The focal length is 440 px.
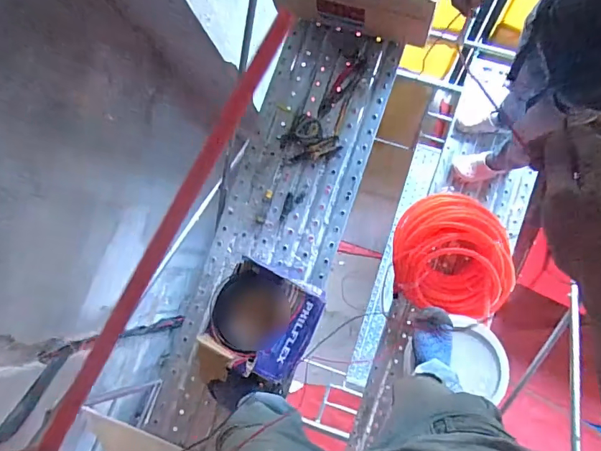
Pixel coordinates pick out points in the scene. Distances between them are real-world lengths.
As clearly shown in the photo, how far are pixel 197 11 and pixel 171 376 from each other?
4.830 feet

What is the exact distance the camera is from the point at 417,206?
65.10 inches

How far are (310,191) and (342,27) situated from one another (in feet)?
1.912

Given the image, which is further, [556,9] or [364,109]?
[364,109]

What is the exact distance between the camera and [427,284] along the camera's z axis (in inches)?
60.72

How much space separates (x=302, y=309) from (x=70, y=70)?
1.624m

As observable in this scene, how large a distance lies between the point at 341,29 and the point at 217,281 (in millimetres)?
940

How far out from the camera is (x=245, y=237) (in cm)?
142.4

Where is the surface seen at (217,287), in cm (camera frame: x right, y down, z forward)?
(-25.6, 19.4, 139.7)

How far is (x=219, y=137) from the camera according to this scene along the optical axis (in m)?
0.475

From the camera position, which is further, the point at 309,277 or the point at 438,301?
the point at 438,301

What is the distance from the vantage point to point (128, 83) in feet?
7.639

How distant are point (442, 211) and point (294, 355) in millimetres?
769

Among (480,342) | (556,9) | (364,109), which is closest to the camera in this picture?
(556,9)

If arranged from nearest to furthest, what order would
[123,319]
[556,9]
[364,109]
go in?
[123,319], [556,9], [364,109]

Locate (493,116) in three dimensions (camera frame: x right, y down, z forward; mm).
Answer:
(775, -436, 1712)

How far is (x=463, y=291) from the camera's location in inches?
59.83

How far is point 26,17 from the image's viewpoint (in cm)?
182.7

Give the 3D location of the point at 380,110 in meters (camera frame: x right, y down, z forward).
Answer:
(0.267, -0.381, 1.438)

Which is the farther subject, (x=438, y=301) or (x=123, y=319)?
(x=438, y=301)

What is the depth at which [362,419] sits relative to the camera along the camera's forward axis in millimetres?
1689

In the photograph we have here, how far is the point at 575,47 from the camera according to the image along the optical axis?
36.34 inches

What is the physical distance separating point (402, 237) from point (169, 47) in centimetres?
164.3
